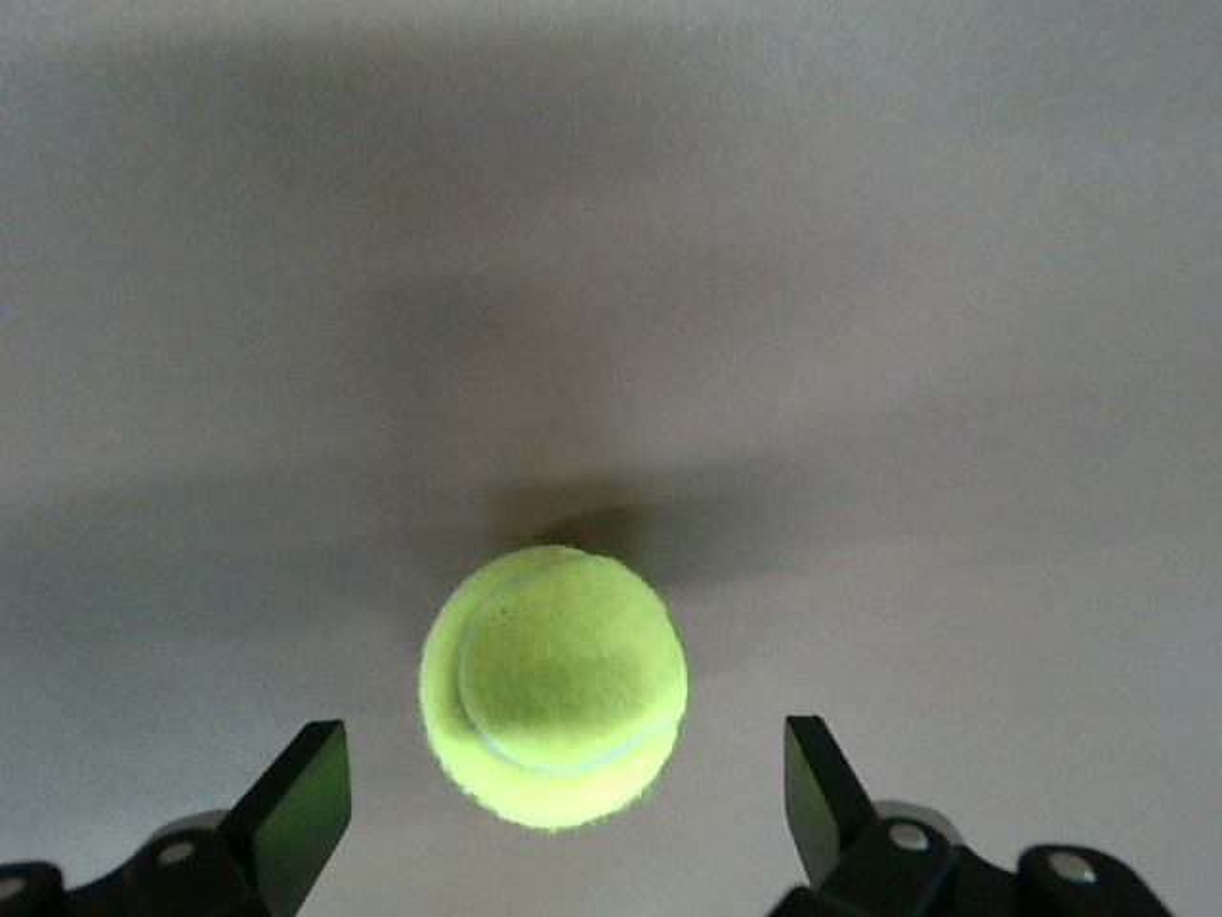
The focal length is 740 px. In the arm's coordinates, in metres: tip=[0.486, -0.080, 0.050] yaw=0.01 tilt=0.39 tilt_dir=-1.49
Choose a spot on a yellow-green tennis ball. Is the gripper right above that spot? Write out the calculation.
Yellow-green tennis ball: at (554, 673)
Going straight down, the gripper lands at: (567, 730)
Offset right in the image ≈ -0.003 m
Offset up in the image ≈ 0.014 m
Image right, in the arm's axes = (cos(yaw), sin(yaw)) = (cos(0.01), sin(0.01)) = (1.000, 0.010)
Image up, in the arm's axes = (-sin(yaw), cos(yaw)) = (-0.010, 1.000)
Move = offset right × image right + offset up × image up = -0.003 × (1.000, 0.010) + 0.014 × (-0.010, 1.000) = (-0.003, 0.014) m
Goal = tip + move = (0.486, -0.080) + (-0.003, 0.014) = (0.483, -0.066) m
Distance to move = √((-0.003)² + 0.014²) = 0.014 m
Lined up (within 0.02 m)? 0.014 < 0.02, so yes
